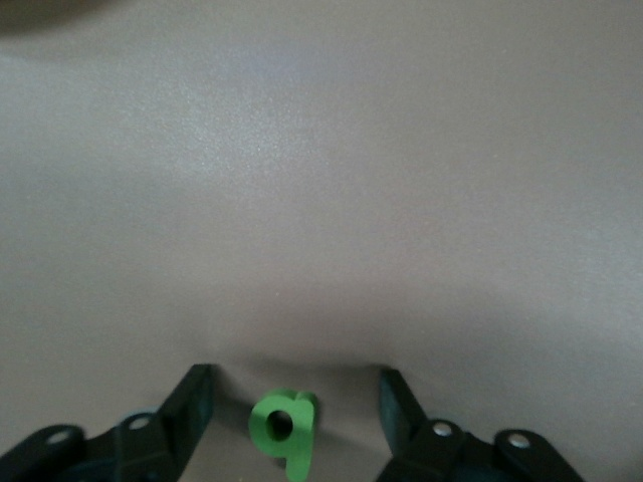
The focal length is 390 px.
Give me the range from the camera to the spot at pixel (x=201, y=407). ~143 millimetres
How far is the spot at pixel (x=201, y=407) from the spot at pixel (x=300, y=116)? ~117 millimetres
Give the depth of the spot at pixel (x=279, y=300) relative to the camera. ~154 millimetres
